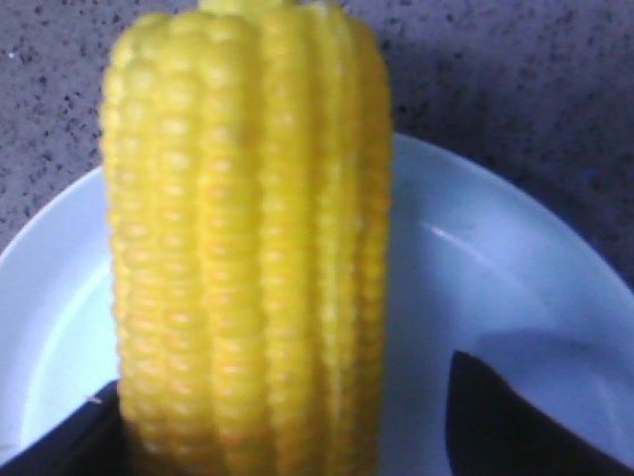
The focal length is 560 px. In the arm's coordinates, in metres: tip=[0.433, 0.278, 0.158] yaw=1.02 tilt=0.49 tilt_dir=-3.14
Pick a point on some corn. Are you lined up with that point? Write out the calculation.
Corn: at (247, 109)
Spot straight below the gripper: (302, 417)
Gap right in the image ~ 0.003 m
Gap up in the image ~ 0.053 m
Image right, in the arm's axes = (cos(yaw), sin(yaw)) = (cos(1.02), sin(1.02)) = (0.523, 0.852)
Image up, in the arm's axes = (-sin(yaw), cos(yaw)) = (-0.852, 0.523)
Move = gap right * image right + gap up * image up = 0.003 * (0.523, 0.852) + 0.053 * (-0.852, 0.523) = (-0.044, 0.030) m
New position = tip + move = (0.433, 0.278) + (-0.044, 0.030) = (0.389, 0.308) m
Length of the move = sqrt((-0.044)**2 + 0.030**2) = 0.053 m
Lined up (within 0.02 m)? 0.053 >= 0.02, so no
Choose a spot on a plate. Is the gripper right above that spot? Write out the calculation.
Plate: at (495, 281)
Spot straight below the gripper: (302, 417)
Gap right in the image ~ 0.041 m
Gap up in the image ~ 0.027 m
Image right, in the arm's axes = (cos(yaw), sin(yaw)) = (cos(1.02), sin(1.02)) = (0.523, 0.852)
Image up, in the arm's axes = (-sin(yaw), cos(yaw)) = (-0.852, 0.523)
Move = gap right * image right + gap up * image up = 0.041 * (0.523, 0.852) + 0.027 * (-0.852, 0.523) = (-0.002, 0.049) m
New position = tip + move = (0.433, 0.278) + (-0.002, 0.049) = (0.431, 0.327) m
Length of the move = sqrt((-0.002)**2 + 0.049**2) = 0.049 m
Lined up (within 0.02 m)? 0.049 >= 0.02, so no
